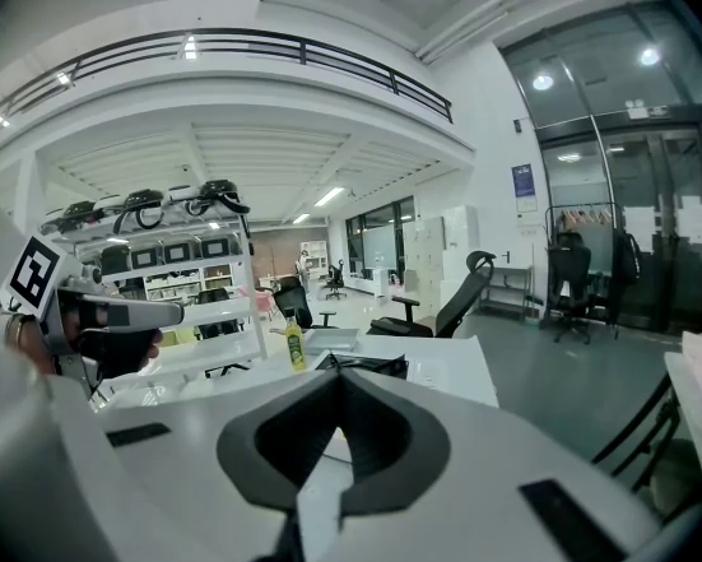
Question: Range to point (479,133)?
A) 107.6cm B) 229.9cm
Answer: B

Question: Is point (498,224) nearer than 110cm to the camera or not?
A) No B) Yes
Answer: A

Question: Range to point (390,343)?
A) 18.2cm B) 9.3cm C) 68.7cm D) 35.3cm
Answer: C

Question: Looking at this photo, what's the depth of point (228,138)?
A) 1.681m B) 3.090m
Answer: A

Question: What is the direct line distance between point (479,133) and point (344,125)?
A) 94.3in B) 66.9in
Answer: A

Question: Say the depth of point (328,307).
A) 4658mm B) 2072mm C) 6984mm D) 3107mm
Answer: A

